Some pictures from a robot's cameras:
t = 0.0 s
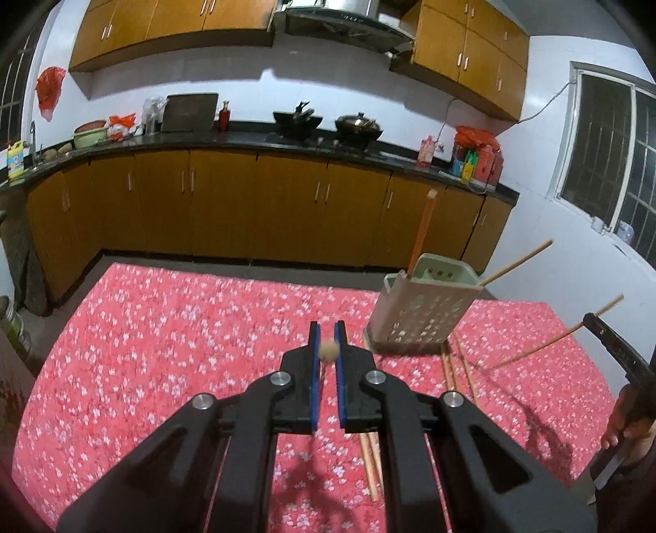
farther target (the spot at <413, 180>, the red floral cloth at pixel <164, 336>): The spot at <413, 180>
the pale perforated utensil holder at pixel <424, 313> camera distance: 0.32 m
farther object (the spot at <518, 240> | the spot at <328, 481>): The spot at <518, 240>
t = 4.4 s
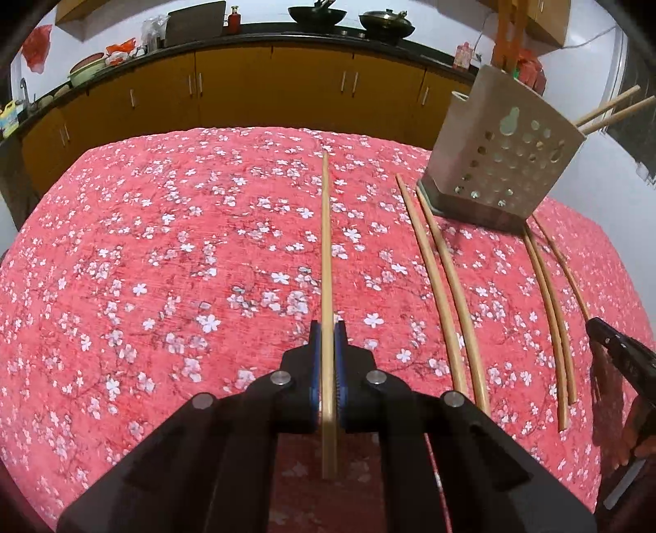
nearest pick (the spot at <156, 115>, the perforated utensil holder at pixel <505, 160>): The perforated utensil holder at pixel <505, 160>
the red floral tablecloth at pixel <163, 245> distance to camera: 0.15 m
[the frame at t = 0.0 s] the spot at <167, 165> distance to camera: 1.10 m
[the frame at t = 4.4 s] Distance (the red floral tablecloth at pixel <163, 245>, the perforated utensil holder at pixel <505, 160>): 0.27 m
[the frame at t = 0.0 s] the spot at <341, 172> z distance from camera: 1.32 m
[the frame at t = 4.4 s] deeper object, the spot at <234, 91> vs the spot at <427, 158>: The spot at <234, 91>
